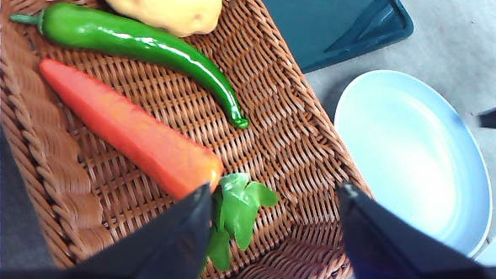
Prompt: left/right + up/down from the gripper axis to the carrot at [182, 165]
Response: left 5.9 cm, down 4.1 cm

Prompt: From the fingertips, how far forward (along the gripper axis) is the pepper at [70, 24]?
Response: 15.1 cm

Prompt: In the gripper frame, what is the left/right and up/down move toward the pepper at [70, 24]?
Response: left 13.9 cm, up 4.0 cm

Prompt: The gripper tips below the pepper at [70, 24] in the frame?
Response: yes

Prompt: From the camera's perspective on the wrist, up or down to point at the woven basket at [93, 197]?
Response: down

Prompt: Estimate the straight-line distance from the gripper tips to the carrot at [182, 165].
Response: 12.4 cm

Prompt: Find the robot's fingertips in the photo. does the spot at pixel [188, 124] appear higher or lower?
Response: higher

